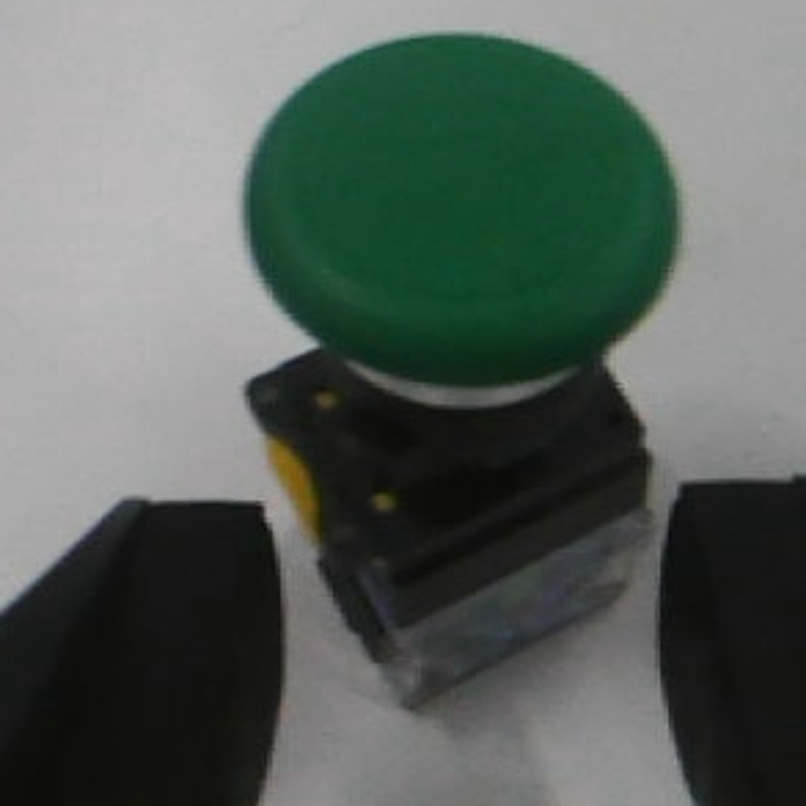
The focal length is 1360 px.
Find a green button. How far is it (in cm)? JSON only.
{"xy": [463, 199], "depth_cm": 11.2}
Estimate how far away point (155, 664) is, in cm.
9.2
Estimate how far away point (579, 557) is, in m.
0.145
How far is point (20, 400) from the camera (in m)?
0.191
